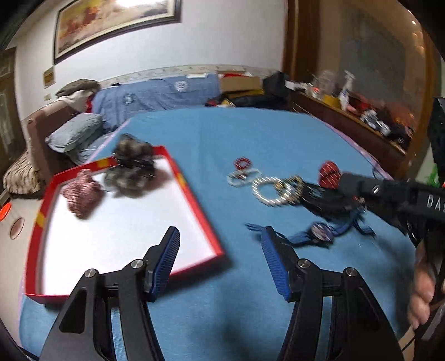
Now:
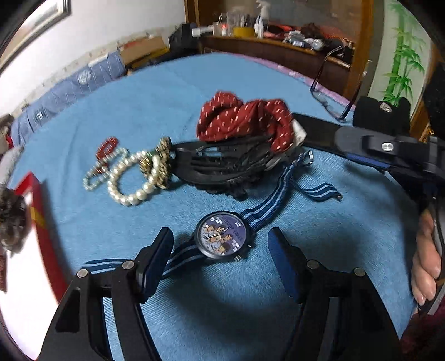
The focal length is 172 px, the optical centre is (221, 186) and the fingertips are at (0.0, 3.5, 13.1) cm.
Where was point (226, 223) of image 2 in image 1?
[324, 228]
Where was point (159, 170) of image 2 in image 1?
[294, 193]
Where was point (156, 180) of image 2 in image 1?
[289, 197]
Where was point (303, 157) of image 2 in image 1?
[361, 210]
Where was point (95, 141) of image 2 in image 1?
[227, 153]
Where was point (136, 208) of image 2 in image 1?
[273, 208]
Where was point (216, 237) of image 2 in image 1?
[319, 233]
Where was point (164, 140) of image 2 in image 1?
[298, 177]
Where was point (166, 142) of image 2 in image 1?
[300, 179]
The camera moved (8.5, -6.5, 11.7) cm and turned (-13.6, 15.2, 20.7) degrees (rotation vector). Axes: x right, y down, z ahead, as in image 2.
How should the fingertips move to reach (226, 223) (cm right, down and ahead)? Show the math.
Match in image 1: (324, 228)
Lens distortion: significant, but it mostly cancels in the depth
Corrected for the turn = (324, 228) rotated by (13.6, -15.2, -20.7) degrees = (270, 158)
Shift in y = 158 - 223 = -65 px
Pixels from centre = 158 - 186 = -28 px
Depth = (focal length × move down - pixels from centre × move ahead) / shift = (172 × (-6.5) - (-28) × 11.7) / (-65) = (-1118 - (-327.6)) / (-65) = -790.4 / (-65) = 12.2 cm
Right of the camera = (x - centre x) × depth / focal length = (226 - 221) × 12.2 / 172 = 0.4 cm
Down from the camera = (y - centre y) × depth / focal length = (223 - 186) × 12.2 / 172 = 2.6 cm
Offset = (right, down, depth) - fingertips = (0.4, 2.6, 12.2) - (0.0, 3.5, 13.1) = (0.4, -0.9, -0.9) cm
Would closing now pinch that exact spot? maybe
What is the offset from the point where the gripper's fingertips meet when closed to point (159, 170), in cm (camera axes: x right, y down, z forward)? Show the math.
Match in image 1: (294, 193)
Lens distortion: too large to triangulate
Depth ≈ 14.7 cm
Right of the camera ≈ -5.5 cm
Down from the camera ≈ -1.4 cm
Offset = (right, down, depth) - fingertips = (-5.5, -1.4, 14.7) - (0.0, 3.5, 13.1) = (-5.5, -4.9, 1.6) cm
Would closing now pinch that exact spot? no
